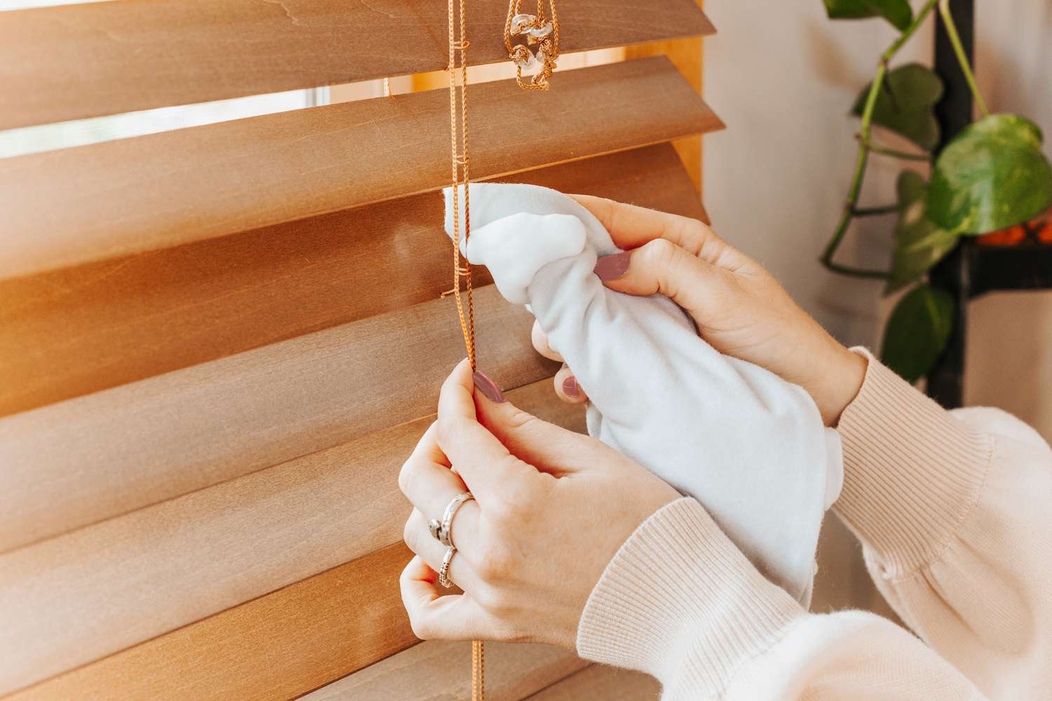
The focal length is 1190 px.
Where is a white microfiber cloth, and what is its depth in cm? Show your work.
Position in the image: (666, 381)
Edge pixels: (470, 186), (818, 536)
Size in the image = √((818 - 470)² + (536 - 186)²) = 494 px
Real size ≈ 17.0 cm
Depth = focal length · real size / size in the image = 1190 · 17.0 / 494 = 41.0 cm
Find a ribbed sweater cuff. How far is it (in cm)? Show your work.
Position in the image: (905, 470)
Edge pixels: (869, 352), (919, 566)
Size in the image = √((919 - 869)² + (566 - 352)²) = 220 px
Real size ≈ 9.5 cm
Depth = focal length · real size / size in the image = 1190 · 9.5 / 220 = 51.4 cm
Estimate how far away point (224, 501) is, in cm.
41.5
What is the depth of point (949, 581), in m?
0.524
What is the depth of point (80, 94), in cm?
36.4
